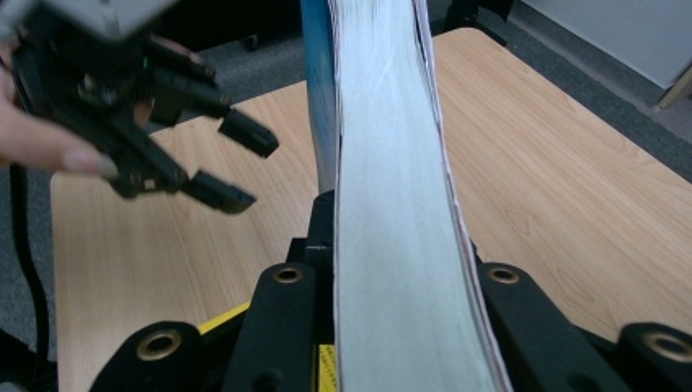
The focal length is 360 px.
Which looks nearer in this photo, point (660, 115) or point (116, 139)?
point (116, 139)

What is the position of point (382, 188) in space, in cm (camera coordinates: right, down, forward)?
(0.9, -0.2, 8.0)

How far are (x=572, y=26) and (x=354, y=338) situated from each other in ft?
5.782

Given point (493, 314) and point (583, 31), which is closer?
point (493, 314)

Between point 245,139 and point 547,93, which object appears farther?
point 547,93

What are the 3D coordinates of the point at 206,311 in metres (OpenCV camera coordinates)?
(-0.119, 0.098, 0.304)

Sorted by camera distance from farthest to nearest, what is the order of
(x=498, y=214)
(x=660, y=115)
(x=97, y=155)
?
(x=660, y=115)
(x=498, y=214)
(x=97, y=155)

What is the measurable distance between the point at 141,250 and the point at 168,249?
0.027 metres

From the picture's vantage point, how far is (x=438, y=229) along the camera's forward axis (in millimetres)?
73

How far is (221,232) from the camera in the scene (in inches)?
13.70

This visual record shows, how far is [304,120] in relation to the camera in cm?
43.2

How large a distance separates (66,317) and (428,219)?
0.361 metres

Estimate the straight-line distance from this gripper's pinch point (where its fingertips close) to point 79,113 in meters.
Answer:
0.163

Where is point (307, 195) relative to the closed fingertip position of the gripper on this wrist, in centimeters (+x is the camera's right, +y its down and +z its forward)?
(-4.7, -1.0, 25.8)

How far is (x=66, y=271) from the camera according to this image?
32.9cm

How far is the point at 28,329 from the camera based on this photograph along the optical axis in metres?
0.926

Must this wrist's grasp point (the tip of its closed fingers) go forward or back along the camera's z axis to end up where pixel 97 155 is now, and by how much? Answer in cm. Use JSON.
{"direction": "forward", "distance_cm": 6.5}

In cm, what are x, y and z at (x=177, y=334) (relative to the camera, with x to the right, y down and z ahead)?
(-3.1, 2.5, 6.5)

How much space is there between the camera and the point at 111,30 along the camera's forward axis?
158 millimetres

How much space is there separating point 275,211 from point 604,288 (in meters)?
0.308

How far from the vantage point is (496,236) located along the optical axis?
0.335 m

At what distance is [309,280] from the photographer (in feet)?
0.242

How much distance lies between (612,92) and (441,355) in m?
1.650

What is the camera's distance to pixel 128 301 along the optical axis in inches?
12.25

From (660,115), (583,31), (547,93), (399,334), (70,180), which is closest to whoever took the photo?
(399,334)

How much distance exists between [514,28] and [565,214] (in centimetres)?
154.7

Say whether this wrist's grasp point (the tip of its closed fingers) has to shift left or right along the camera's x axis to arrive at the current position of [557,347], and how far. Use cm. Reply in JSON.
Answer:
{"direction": "right", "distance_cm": 2.5}
